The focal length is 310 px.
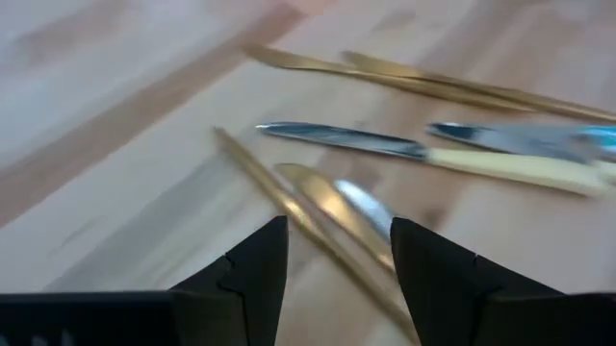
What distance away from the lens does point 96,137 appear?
18.5cm

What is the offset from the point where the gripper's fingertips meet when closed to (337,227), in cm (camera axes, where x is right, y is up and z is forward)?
(0.4, -0.9, 6.2)

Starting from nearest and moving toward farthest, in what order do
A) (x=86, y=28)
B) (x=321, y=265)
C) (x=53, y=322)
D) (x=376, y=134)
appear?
(x=53, y=322), (x=321, y=265), (x=376, y=134), (x=86, y=28)

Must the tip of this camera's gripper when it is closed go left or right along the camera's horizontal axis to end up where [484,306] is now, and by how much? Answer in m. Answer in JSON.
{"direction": "right", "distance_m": 0.022}

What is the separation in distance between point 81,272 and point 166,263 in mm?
39

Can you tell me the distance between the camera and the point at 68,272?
0.488 ft

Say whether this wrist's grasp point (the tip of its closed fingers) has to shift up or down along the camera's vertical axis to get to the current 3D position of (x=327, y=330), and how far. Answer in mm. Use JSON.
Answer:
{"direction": "down", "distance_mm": 54}

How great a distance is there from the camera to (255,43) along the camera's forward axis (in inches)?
9.29

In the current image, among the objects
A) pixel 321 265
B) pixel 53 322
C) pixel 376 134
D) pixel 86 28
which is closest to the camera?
pixel 53 322

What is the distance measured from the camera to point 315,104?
0.213 metres

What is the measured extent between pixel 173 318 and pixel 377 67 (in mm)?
230

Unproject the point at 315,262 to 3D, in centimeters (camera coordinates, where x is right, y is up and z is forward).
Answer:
(0.2, -4.5, 16.2)

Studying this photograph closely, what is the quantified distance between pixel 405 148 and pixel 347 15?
0.138 meters

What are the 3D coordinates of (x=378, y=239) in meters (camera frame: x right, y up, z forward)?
(0.037, -0.035, 0.171)

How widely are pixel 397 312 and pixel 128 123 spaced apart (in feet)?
0.623

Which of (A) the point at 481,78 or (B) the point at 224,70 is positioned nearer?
(B) the point at 224,70

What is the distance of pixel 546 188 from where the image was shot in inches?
7.71

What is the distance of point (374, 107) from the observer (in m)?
0.216

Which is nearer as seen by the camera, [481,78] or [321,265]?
[321,265]

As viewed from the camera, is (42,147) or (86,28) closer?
(42,147)

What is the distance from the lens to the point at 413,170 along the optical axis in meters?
0.194

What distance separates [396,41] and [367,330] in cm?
21.5

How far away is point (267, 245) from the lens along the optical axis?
0.080m

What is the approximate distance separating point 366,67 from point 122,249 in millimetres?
196

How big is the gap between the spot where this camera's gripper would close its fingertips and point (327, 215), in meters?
0.065

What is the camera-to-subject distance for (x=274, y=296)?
84 mm

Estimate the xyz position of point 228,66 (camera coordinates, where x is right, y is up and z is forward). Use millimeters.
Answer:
(-59, 78, 222)
